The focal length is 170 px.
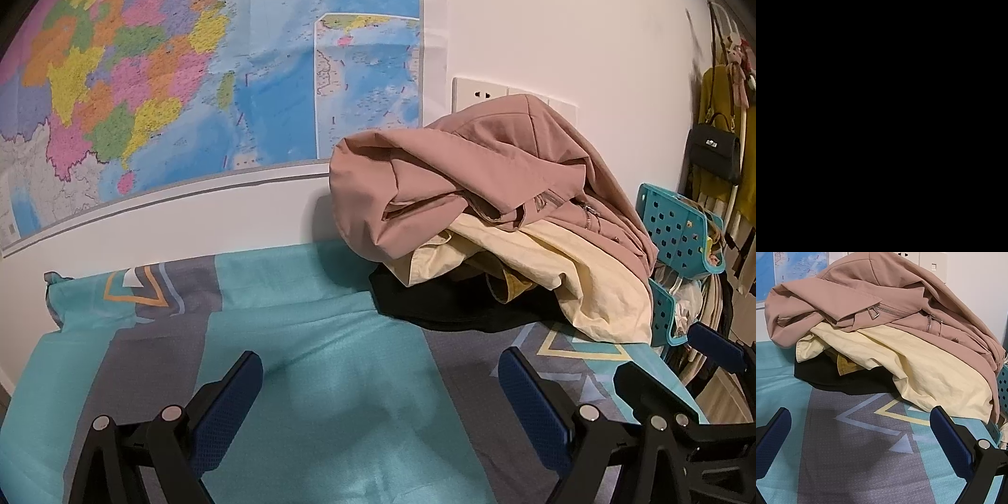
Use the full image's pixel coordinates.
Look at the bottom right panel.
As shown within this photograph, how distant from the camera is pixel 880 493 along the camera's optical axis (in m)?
0.177

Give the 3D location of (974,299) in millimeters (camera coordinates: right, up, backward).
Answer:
(282, 222, -426)

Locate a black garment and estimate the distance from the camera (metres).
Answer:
(836, 381), 0.320 metres

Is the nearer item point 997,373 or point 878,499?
point 878,499

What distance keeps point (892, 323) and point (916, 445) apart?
0.197 m

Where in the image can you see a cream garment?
(929, 370)

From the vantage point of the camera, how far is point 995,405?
32.2 centimetres

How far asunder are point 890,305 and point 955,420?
21.9 centimetres

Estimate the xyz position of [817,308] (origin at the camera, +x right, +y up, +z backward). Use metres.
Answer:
(-0.100, 0.109, -0.244)

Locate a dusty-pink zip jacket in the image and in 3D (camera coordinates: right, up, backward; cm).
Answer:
(887, 297), at (1.1, 12.7, -25.5)

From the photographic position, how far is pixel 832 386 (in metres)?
0.318

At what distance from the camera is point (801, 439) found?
0.231m

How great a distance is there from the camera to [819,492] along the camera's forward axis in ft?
0.555

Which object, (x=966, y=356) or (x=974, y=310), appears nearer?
(x=966, y=356)

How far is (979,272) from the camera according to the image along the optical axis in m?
0.379

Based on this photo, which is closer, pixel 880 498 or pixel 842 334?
pixel 880 498

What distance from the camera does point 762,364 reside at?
378 mm

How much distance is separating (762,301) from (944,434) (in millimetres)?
449

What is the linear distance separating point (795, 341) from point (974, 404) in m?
0.325

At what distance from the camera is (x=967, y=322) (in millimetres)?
314
